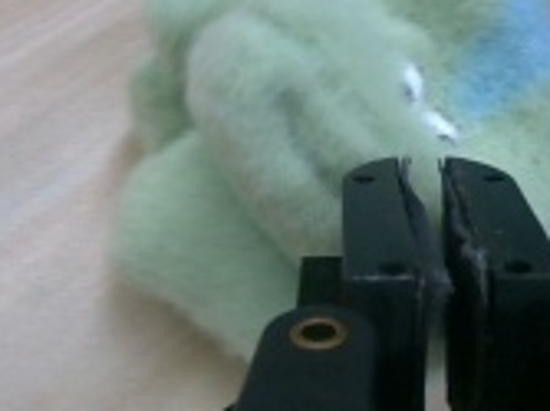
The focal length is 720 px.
(1) How far into the scene is pixel (505, 281), counting from the camera? Roughly is fine.
Solution: 7 centimeters.
(2) How far into the scene is pixel (176, 146), counting from the camera? Roughly is fine.
Solution: 12 centimeters.
(3) How far into the scene is pixel (301, 44), counting from the camera? Roughly is fine.
Solution: 10 centimeters.
(4) How far into the scene is pixel (281, 54), counting from the camera? Roughly is fine.
Solution: 10 centimeters.
(5) How far into the scene is pixel (284, 192), counting from the camera? Roughly is fine.
Solution: 10 centimeters.
(6) How far into the scene is pixel (34, 369), counting from the camera? Roughly is fine.
Solution: 13 centimeters.
